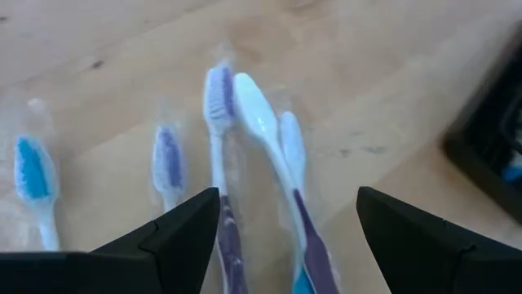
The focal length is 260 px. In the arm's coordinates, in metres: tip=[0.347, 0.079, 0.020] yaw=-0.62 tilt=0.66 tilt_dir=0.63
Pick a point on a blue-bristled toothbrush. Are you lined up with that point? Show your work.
Blue-bristled toothbrush: pixel (169, 167)
Where the gripper would land if lowered vertically: (271, 201)
Offset right in the picture ≈ -0.051 m
Offset up in the picture ≈ 0.015 m
Picture right, in the arm's axes = (cos(yaw), sin(yaw)) = (cos(-0.62), sin(-0.62)) = (0.814, -0.581)
Picture up, in the arm's axes = (-sin(yaw), cos(yaw)) = (0.581, 0.814)
Move = offset right · picture right + offset up · picture up = -0.051 · (0.814, -0.581) + 0.015 · (0.581, 0.814) = (-0.033, 0.042) m
New position = tip + move = (0.347, 0.079) + (-0.033, 0.042) = (0.314, 0.121) m
Length of the move = √((-0.033)² + 0.042²) = 0.053 m
Lined up (within 0.02 m)? 0.053 ≥ 0.02, so no
